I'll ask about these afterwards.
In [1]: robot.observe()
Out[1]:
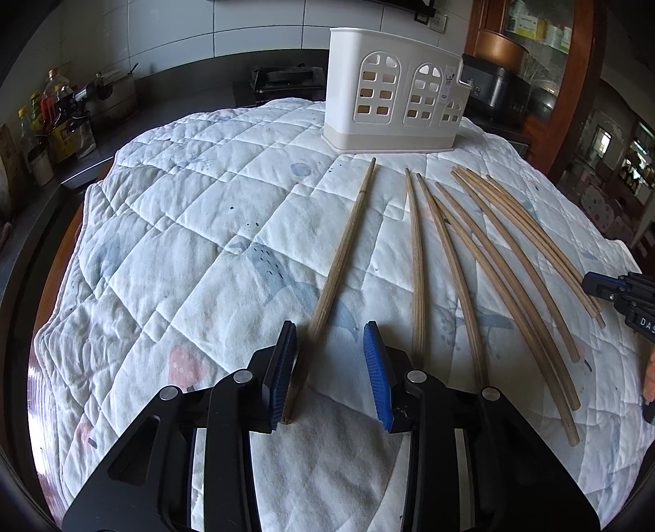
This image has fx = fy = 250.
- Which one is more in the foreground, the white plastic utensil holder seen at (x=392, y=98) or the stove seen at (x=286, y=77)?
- The white plastic utensil holder.
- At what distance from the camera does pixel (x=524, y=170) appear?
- 333 millimetres.
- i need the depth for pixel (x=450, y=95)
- 236 millimetres.
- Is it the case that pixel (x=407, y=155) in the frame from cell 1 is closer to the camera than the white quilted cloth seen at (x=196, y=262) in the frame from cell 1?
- Nope.
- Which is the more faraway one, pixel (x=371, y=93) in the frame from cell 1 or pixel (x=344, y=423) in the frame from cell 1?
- Pixel (x=371, y=93) in the frame from cell 1.
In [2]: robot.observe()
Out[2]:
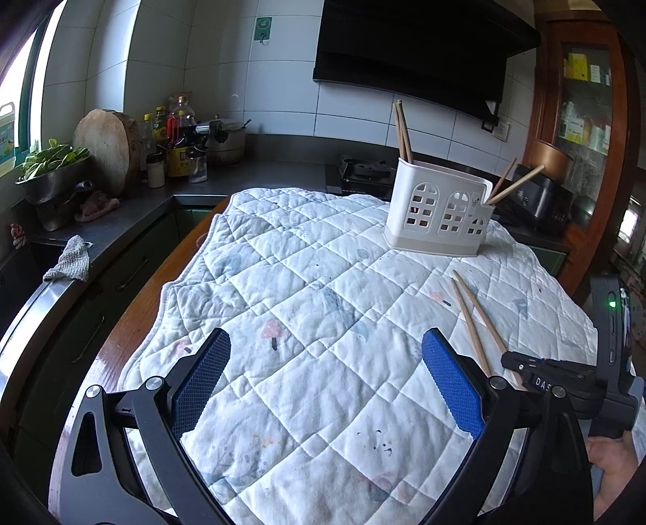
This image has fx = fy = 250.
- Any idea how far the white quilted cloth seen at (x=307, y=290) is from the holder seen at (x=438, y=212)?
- 244 millimetres.
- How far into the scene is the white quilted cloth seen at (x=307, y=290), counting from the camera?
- 294 millimetres.
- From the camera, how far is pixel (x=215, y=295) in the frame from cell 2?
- 264 millimetres.
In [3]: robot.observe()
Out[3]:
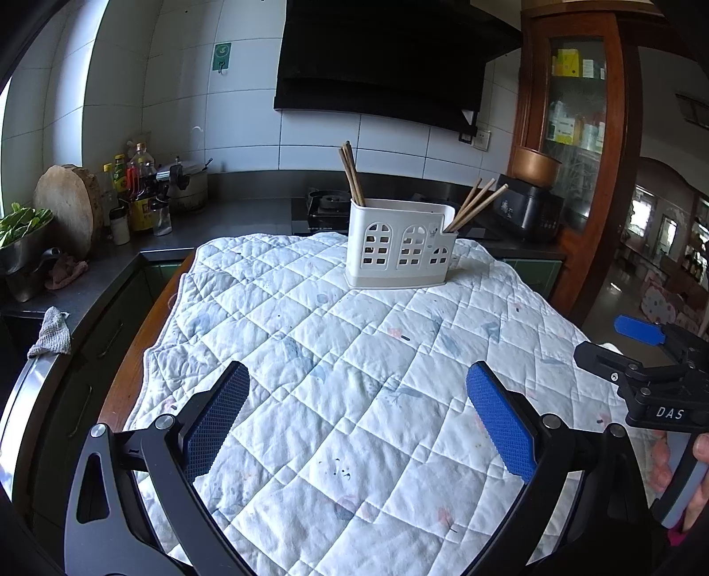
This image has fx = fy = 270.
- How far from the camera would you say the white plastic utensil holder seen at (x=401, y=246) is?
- 444 millimetres.
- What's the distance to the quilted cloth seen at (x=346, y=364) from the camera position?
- 317 millimetres.
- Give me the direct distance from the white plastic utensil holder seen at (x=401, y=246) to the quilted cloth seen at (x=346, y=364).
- 220 millimetres.
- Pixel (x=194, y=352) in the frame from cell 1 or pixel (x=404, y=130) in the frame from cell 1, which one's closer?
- Pixel (x=194, y=352) in the frame from cell 1.
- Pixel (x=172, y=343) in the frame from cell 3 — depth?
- 302 millimetres.
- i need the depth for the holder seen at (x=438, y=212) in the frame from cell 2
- 368 millimetres.
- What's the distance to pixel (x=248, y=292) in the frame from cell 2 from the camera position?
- 280 millimetres.
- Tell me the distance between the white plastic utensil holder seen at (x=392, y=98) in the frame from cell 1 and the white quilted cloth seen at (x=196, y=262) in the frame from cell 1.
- 246 millimetres.
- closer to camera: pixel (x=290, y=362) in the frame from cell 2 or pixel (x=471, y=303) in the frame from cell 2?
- Pixel (x=290, y=362) in the frame from cell 2.
